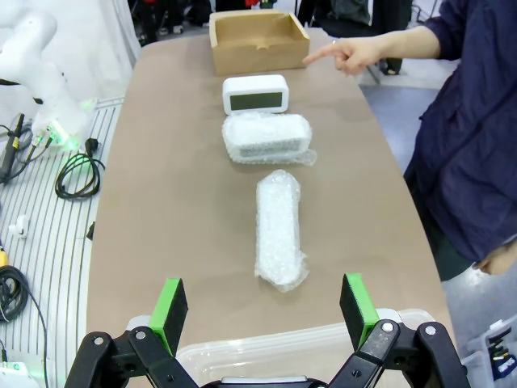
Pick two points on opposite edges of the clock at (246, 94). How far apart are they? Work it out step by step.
True span ≈ 13.5 cm
Edges: (223, 96), (288, 93)
Span in the image = √((288 − 223)² + (96 − 93)²) = 65 px
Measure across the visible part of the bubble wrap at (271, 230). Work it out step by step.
True span ≈ 5.8 cm
Edges: (256, 230), (298, 230)
Span in the image = 298 − 256 = 42 px
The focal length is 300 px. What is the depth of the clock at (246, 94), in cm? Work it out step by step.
Distance = focal length × true span / span in the image = 300 × 13.5 / 65 = 62.3 cm
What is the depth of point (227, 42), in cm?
79.3
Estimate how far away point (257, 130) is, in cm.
48.9
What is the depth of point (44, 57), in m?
1.433
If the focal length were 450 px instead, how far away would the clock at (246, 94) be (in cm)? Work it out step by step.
Distance = focal length × true span / span in the image = 450 × 13.5 / 65 = 93.5 cm
